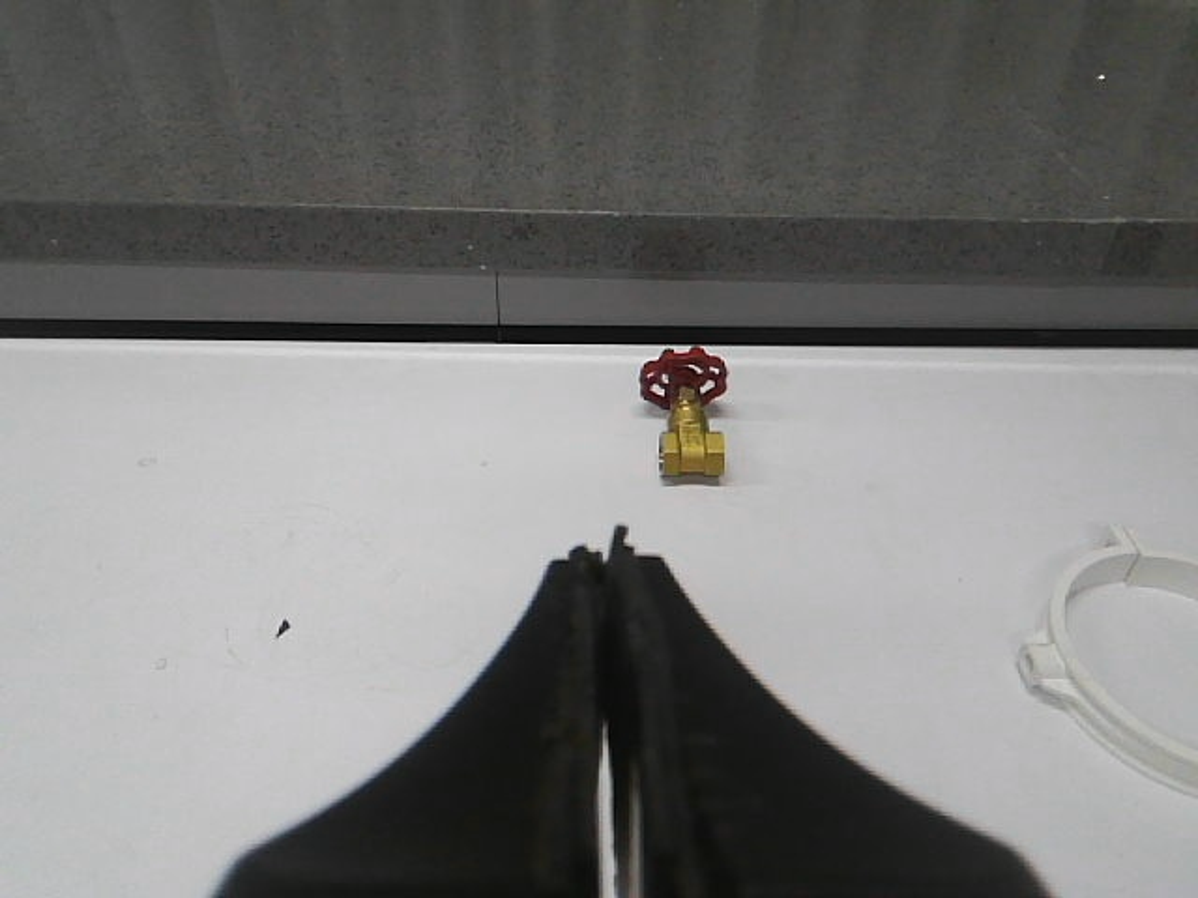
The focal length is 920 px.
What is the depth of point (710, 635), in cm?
9.8
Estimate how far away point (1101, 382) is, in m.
0.58
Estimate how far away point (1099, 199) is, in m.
0.56
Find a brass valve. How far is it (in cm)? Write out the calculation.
Location: (680, 382)
Opposite edges: (683, 352), (683, 474)
Span in pixels = 474 - 352 = 122 px
True span ~ 7.2 cm
Distance = focal length * true span / span in pixels = 920 * 7.2 / 122 = 54.3 cm
